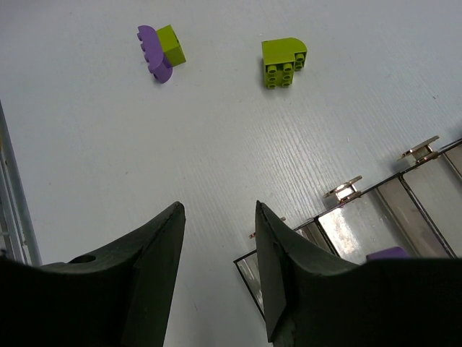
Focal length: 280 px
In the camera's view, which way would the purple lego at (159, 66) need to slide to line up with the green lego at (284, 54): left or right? right
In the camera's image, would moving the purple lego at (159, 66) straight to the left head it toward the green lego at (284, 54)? no
